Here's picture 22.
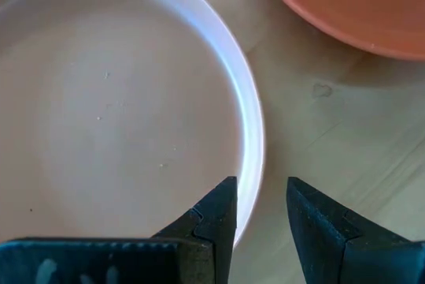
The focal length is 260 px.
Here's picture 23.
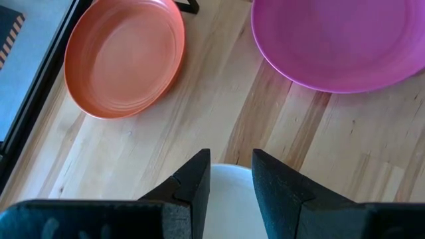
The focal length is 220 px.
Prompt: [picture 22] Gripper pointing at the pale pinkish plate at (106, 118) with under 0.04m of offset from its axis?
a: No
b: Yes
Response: a

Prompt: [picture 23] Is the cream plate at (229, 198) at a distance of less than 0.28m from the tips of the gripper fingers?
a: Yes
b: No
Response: a

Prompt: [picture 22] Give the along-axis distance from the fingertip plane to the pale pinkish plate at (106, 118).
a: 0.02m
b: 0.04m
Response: b

